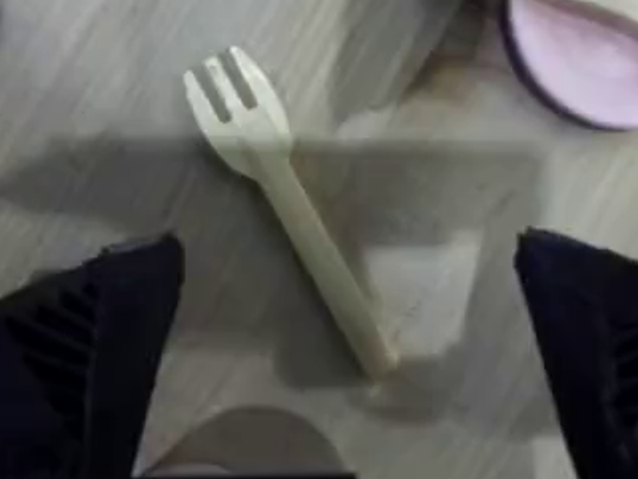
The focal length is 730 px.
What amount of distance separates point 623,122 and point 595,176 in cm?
2.2

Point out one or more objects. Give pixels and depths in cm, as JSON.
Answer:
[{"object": "small pink plate", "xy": [607, 58], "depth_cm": 22.2}, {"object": "pale wooden spoon", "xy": [637, 2], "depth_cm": 20.9}, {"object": "wooden fork", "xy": [288, 206], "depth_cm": 22.7}]

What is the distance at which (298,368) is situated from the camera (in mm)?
237

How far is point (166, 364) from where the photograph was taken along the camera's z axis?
0.766 ft

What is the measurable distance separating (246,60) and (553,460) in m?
0.167

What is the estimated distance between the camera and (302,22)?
221 millimetres

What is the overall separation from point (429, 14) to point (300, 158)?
0.198ft

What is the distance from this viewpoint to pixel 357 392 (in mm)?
240

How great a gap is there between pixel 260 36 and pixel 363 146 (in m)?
0.046

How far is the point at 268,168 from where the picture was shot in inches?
8.84

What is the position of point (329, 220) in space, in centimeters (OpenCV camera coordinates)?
(0.4, -0.6, 23.1)

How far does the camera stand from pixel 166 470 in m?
0.238

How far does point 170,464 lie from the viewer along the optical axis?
238mm

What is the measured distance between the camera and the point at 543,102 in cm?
23.1

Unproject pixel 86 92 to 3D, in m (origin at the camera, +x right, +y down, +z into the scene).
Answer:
(-0.069, -0.044, 0.219)
